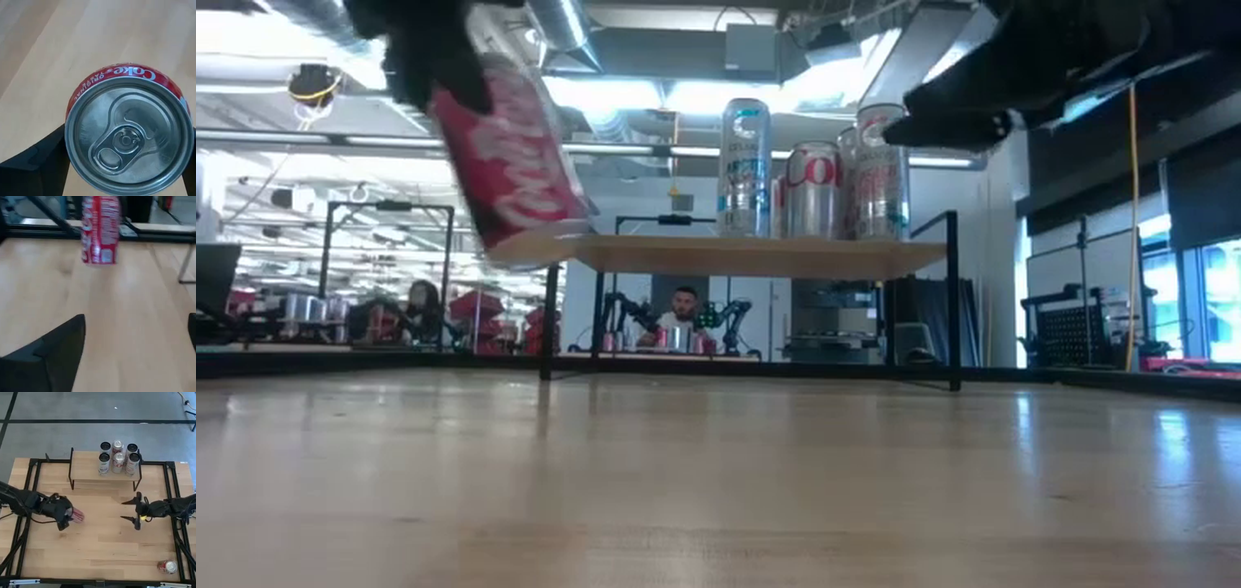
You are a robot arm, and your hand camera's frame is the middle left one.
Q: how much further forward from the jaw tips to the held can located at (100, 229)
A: approx. 0.203 m
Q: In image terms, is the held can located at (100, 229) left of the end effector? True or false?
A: true
